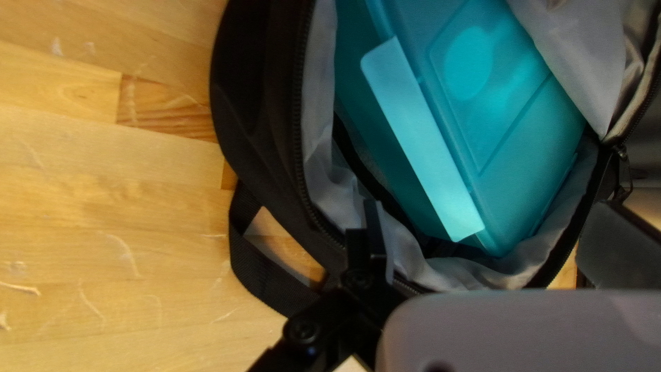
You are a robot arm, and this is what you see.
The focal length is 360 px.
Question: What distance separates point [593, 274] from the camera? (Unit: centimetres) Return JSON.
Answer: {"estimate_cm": 14.1}

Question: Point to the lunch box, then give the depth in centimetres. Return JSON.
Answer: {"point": [524, 130], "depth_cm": 24.6}

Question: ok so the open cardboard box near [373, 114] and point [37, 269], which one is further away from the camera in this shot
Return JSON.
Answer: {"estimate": null}

